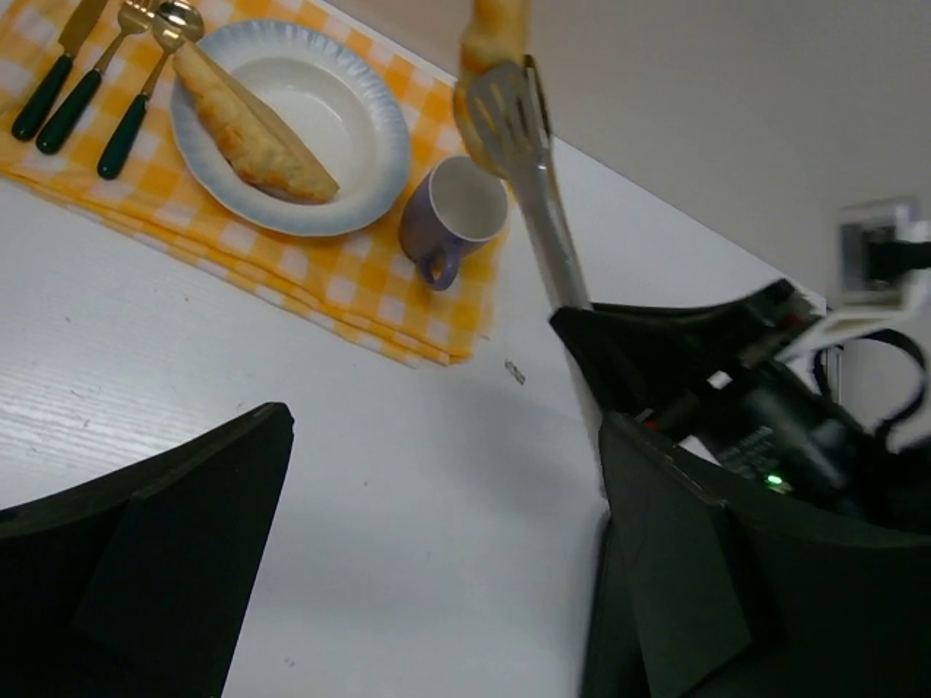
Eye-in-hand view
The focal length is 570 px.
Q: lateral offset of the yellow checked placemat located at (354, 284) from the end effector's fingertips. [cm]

10.0 cm to the left

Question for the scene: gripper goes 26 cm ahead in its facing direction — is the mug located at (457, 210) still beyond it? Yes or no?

yes

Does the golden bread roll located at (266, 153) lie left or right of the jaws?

left

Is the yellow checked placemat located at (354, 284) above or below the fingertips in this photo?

above

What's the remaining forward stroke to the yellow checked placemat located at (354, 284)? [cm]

approximately 30.7 cm

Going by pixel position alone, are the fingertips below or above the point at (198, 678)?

above

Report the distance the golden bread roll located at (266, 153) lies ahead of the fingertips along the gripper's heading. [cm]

approximately 32.6 cm

